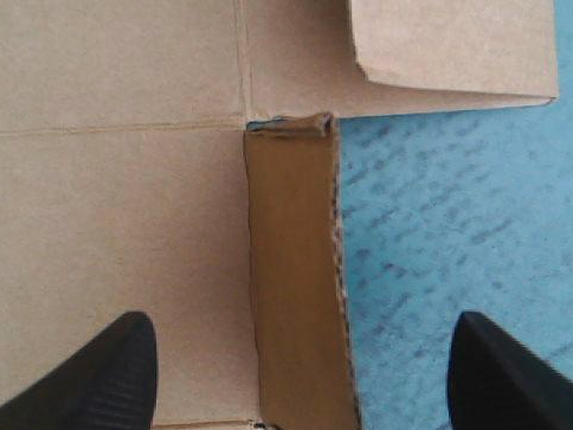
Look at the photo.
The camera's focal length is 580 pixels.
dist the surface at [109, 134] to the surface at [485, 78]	11.7 cm
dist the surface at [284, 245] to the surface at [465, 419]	6.0 cm
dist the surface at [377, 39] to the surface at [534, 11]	7.7 cm
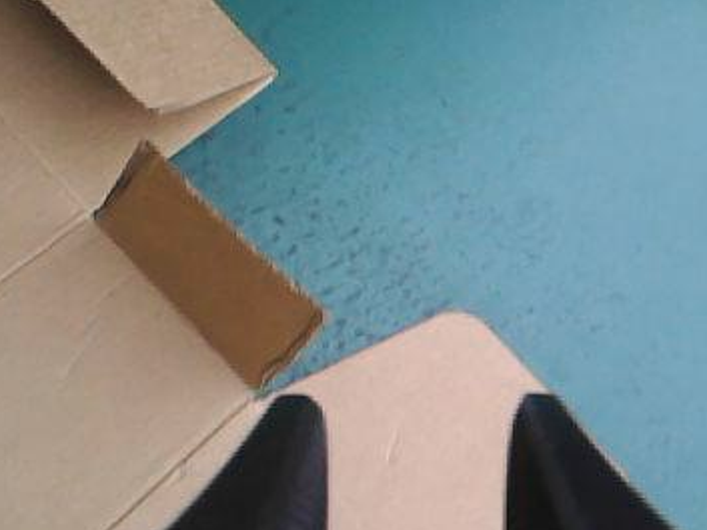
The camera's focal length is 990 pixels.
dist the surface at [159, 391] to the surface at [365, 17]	19.5 cm
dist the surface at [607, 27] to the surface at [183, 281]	25.8 cm
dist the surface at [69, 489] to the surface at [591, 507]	32.4 cm
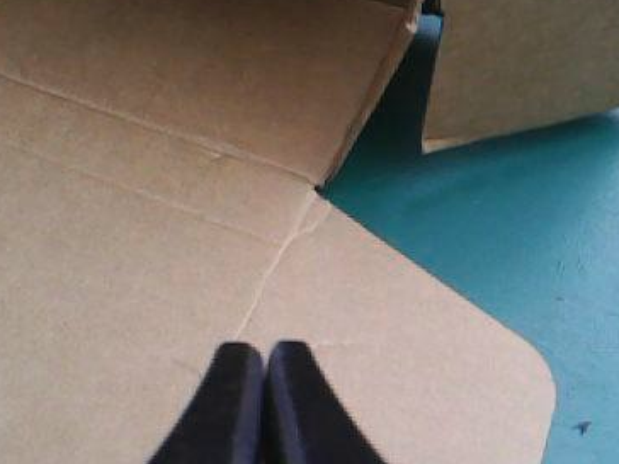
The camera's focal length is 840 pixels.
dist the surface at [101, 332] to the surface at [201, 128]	9.1 cm
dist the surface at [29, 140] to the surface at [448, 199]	16.1 cm
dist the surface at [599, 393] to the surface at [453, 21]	12.5 cm
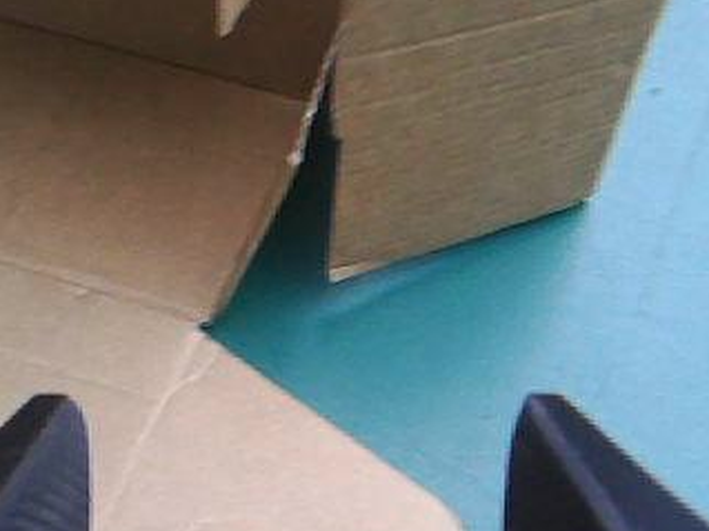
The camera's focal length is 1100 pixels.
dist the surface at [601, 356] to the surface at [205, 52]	16.9 cm
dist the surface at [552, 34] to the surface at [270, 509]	15.2 cm
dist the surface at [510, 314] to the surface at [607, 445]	24.8 cm
